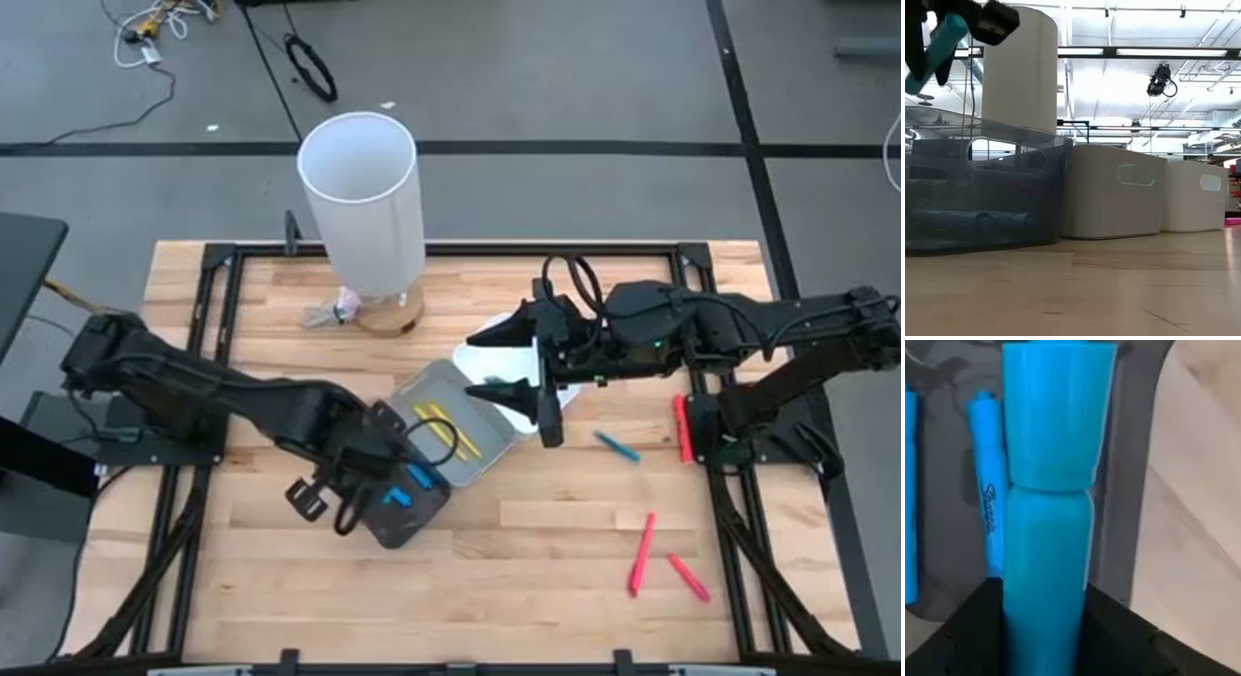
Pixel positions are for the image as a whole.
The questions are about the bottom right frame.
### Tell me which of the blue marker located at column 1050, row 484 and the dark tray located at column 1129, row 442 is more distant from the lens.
The dark tray.

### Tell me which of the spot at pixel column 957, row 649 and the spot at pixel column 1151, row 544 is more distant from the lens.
The spot at pixel column 1151, row 544.

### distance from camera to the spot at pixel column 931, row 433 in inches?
9.0 in.

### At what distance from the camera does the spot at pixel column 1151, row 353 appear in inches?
9.2 in.

